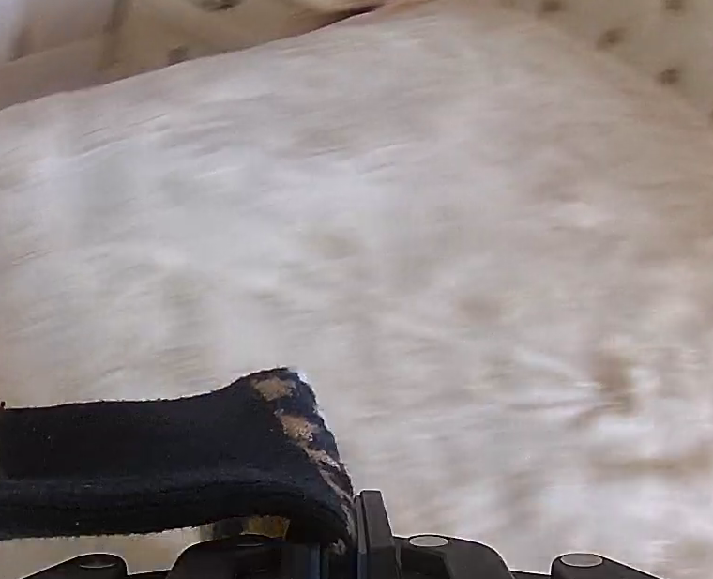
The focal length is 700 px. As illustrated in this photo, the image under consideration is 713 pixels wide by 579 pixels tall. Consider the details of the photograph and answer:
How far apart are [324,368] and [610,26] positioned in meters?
1.321

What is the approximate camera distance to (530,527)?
1.433 feet

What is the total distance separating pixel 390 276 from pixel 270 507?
0.488 meters

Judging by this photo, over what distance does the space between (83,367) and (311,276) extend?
21.3 cm

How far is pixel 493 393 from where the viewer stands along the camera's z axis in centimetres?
52.9

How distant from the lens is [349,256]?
578mm

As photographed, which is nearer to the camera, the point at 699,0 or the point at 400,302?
the point at 400,302

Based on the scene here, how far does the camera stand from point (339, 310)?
52.3 cm

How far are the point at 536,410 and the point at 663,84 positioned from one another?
1.216 meters

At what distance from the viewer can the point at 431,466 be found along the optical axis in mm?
444

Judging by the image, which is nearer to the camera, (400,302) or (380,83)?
(400,302)

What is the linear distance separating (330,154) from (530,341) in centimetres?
26.4

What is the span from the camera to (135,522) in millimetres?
97

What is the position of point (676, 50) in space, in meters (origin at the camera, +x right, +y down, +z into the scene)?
(0.722, -0.555, 1.405)

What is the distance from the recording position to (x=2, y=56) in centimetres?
130.2

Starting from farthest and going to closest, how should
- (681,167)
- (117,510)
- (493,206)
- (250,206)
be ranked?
(681,167) > (493,206) > (250,206) > (117,510)

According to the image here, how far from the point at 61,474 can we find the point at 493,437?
1.398ft

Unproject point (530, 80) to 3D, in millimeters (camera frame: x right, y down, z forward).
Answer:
(309, -377, 1186)

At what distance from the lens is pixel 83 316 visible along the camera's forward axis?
1.292ft

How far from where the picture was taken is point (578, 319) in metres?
0.684

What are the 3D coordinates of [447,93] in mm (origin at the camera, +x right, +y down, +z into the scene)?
(129, -282, 972)

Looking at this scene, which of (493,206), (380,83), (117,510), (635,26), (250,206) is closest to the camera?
(117,510)

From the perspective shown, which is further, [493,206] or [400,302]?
[493,206]
